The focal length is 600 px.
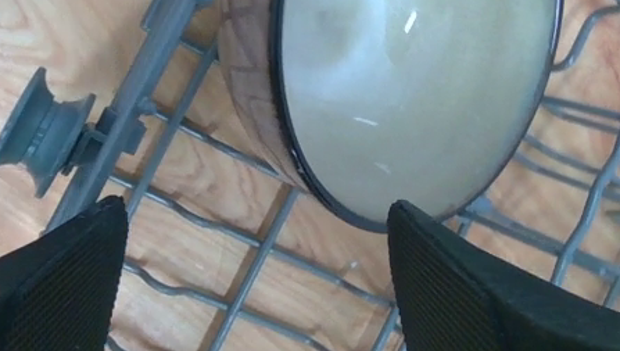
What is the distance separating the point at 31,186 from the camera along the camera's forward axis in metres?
0.213

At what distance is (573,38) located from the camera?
295mm

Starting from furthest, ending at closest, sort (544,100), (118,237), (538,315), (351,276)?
(544,100) > (351,276) > (118,237) > (538,315)

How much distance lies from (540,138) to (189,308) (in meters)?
0.183

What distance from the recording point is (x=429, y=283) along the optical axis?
0.114 metres

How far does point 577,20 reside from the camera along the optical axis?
0.967 feet

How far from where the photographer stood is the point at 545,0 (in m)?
0.217

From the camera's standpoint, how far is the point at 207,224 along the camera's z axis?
23.0 cm

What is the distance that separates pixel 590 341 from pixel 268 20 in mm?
101

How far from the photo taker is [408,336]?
13.1 centimetres

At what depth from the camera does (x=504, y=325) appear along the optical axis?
0.081m

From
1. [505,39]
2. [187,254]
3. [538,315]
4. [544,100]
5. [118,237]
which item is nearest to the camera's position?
[538,315]

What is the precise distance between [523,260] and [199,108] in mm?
179

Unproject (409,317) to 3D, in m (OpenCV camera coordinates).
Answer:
(0.020, 0.029, 0.128)

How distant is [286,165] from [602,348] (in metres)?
0.113

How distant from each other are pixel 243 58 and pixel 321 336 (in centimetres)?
15.3

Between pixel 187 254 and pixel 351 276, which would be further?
pixel 351 276

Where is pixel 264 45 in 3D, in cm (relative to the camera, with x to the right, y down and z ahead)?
(-1.1, -3.2, 14.5)

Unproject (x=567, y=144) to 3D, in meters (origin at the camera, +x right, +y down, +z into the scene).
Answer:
(0.126, -0.015, 0.305)

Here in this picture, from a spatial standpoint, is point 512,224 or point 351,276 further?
point 512,224

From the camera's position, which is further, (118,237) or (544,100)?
(544,100)

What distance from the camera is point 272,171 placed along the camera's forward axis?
245 mm

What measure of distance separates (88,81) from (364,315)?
0.157 m
